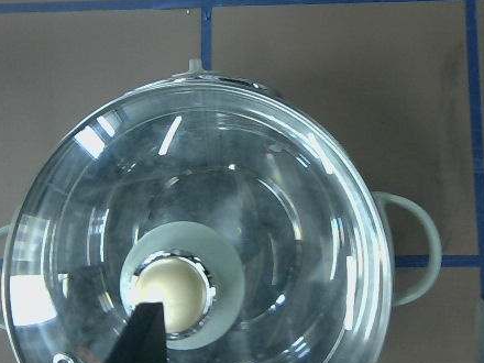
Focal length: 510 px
Q: Tell me the gap between the fingertips and the lid. [mm]
A: 255
